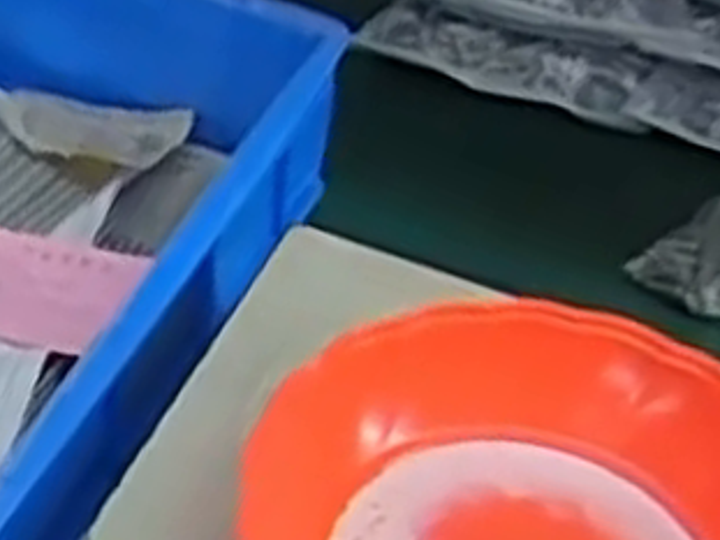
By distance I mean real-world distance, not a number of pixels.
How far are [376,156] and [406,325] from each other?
369mm

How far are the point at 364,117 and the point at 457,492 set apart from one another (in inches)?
15.41

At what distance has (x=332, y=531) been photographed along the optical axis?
62.7 centimetres

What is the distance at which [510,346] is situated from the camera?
2.151ft

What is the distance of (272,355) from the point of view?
691 mm

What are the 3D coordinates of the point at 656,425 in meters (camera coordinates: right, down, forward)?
(0.107, 0.056, 0.627)

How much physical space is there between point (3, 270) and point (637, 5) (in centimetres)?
38.1

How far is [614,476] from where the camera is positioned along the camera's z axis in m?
0.652

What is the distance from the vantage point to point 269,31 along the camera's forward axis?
87.7 centimetres

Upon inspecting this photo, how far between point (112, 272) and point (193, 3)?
0.538ft

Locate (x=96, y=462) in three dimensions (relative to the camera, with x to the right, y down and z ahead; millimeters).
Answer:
(-117, 85, 748)

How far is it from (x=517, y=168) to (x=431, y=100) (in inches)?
2.52

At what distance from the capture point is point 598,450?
2.160ft

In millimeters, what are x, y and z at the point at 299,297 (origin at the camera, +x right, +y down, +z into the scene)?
(-25, 11, 700)

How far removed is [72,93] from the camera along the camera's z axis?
94.3 centimetres

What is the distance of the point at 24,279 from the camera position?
806mm

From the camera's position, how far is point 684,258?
0.893m

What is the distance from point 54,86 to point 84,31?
0.046 m
